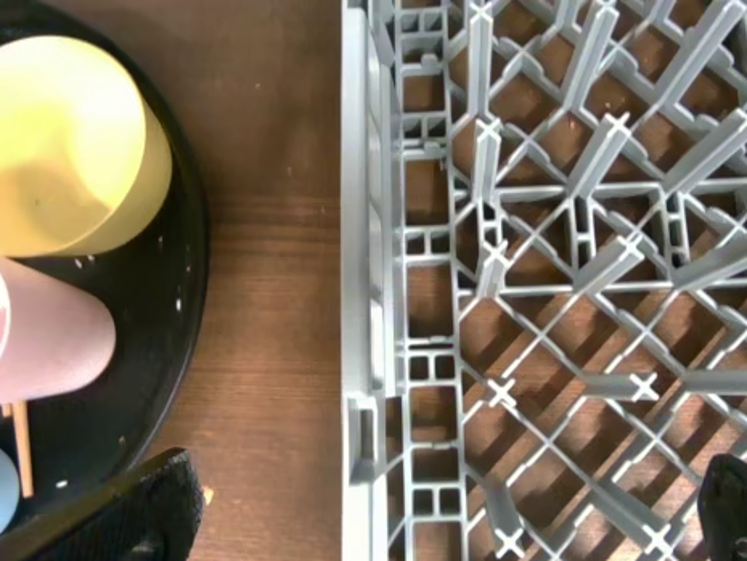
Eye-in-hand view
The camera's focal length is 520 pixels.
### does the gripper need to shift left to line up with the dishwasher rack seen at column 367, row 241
yes

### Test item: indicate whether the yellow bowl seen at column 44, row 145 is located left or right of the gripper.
Left.

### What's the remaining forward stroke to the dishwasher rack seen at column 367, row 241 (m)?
Still 0.123 m.

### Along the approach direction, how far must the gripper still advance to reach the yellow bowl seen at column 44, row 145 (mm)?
About 252 mm along the axis.

